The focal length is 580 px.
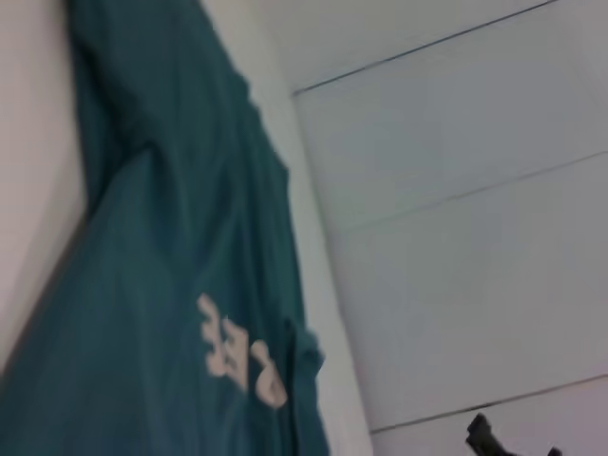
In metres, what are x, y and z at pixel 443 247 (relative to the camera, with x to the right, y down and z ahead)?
(0.266, 0.029, 1.064)

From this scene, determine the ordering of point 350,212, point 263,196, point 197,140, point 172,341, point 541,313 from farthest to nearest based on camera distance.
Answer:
point 350,212
point 541,313
point 263,196
point 197,140
point 172,341

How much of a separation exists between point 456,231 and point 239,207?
0.65 m

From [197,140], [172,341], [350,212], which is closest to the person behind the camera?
[172,341]

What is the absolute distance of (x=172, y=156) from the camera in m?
0.34

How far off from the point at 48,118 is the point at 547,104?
3.505 ft

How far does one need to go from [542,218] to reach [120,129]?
894mm

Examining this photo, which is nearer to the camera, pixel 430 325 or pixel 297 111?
pixel 430 325

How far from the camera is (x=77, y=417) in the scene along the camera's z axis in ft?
0.72

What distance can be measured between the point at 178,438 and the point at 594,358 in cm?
80.8

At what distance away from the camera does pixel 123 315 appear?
26.8cm

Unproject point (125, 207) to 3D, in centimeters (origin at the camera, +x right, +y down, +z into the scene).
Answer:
(-8.7, -1.2, 29.4)

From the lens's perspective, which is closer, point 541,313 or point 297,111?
point 541,313

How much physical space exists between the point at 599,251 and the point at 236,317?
0.78 metres

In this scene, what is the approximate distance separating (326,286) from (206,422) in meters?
0.63

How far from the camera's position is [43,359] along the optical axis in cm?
21.6

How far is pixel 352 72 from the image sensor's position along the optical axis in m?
1.29

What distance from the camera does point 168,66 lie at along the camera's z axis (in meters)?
0.49

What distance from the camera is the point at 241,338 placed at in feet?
1.45

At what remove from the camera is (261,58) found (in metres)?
1.04

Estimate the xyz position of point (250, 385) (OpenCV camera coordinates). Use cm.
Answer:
(-3.5, 11.2, 42.5)

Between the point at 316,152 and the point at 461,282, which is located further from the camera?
the point at 316,152

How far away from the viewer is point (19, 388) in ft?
0.66
